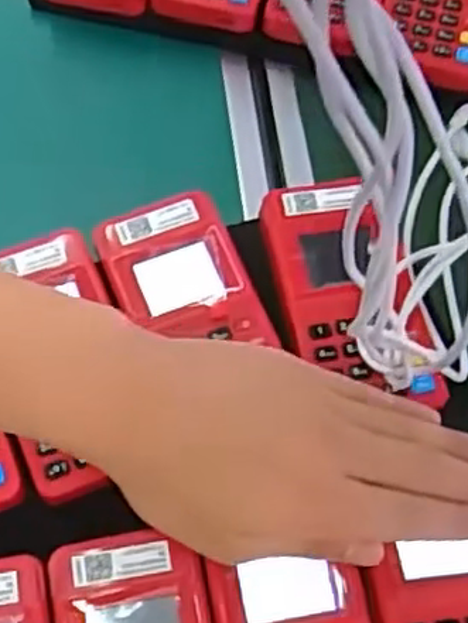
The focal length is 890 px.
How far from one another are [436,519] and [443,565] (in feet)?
0.07

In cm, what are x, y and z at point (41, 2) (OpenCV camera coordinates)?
(-11.2, -17.9, 51.7)

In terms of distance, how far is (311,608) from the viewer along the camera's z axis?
348 mm

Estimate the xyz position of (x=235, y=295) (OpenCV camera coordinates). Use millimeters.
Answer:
(0, -7, 405)

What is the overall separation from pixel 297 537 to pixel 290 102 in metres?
0.29

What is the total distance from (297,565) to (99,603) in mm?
80

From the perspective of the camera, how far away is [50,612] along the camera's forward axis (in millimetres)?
347

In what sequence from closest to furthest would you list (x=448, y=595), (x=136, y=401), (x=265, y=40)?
(x=136, y=401) → (x=448, y=595) → (x=265, y=40)

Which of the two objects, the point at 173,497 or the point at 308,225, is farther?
the point at 308,225

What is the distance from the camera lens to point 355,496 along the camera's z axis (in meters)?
0.33

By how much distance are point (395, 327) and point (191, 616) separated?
138 millimetres

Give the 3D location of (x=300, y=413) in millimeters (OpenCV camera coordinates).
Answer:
(25, 39, 338)

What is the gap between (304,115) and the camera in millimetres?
544

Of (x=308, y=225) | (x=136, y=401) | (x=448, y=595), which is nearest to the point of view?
(x=136, y=401)

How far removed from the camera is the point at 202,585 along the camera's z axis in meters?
0.35

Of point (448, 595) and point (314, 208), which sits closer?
point (448, 595)

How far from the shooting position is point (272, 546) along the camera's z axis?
13.04 inches

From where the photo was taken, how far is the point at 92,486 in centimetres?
37.4

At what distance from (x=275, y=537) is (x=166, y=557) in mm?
52

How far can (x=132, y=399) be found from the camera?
0.31 meters

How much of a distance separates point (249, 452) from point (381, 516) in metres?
0.06

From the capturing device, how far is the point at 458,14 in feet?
1.56

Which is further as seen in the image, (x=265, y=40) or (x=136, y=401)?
(x=265, y=40)
